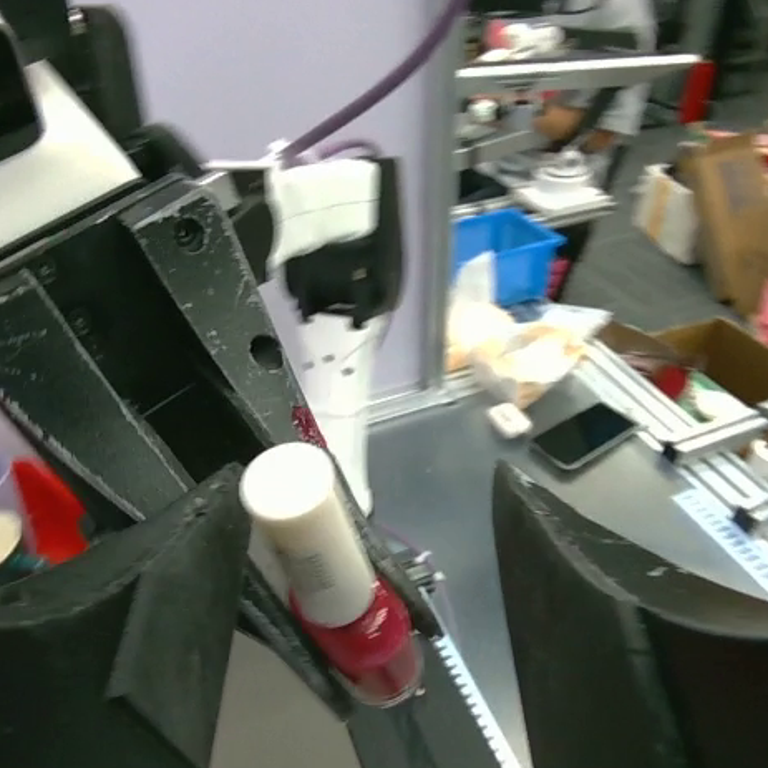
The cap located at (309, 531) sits 1.8in from the gripper's fingertips.
